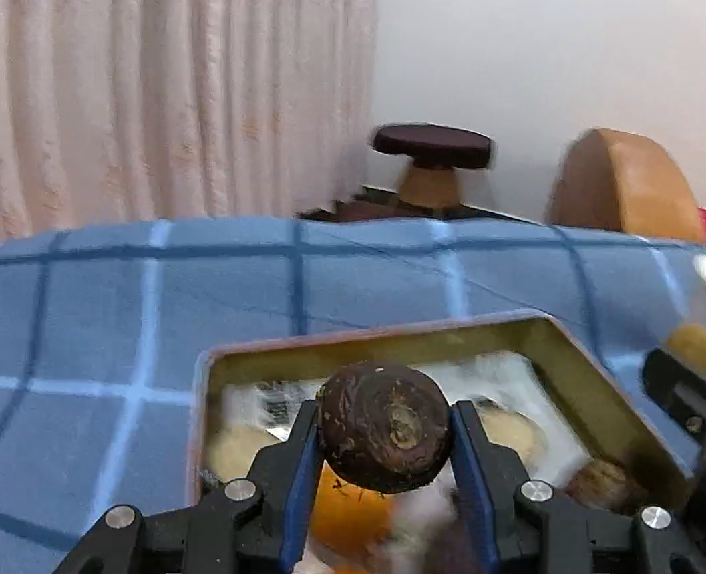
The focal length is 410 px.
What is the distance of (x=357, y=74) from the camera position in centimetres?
211.0

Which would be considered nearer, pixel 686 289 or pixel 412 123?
pixel 686 289

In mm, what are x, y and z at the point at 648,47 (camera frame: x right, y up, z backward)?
(1556, 1337, -1502)

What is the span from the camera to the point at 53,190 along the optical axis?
859 millimetres

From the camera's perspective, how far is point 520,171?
7.304ft

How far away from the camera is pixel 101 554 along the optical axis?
0.171 ft

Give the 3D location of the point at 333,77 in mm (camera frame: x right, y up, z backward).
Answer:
(-115, 1083, -1936)

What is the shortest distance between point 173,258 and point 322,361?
136 mm

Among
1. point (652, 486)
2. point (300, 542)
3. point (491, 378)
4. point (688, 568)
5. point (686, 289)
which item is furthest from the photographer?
point (686, 289)

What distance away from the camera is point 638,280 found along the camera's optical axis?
277 mm

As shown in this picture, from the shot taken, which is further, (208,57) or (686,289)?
(208,57)

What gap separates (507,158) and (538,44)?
72.6 cm

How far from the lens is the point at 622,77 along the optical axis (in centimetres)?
167.6

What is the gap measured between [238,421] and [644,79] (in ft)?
8.134

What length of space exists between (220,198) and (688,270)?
4.708 feet

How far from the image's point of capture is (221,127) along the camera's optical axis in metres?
1.322

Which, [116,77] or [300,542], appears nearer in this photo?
[300,542]

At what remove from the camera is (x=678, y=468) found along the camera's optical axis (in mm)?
124

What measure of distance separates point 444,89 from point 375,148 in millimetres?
702

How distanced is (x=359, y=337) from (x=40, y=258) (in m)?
0.270

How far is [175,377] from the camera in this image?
0.236m

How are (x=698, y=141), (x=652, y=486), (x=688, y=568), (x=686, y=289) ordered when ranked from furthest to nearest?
(x=698, y=141) → (x=686, y=289) → (x=652, y=486) → (x=688, y=568)

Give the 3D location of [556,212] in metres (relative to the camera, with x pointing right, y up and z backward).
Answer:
(0.976, 0.373, -1.798)
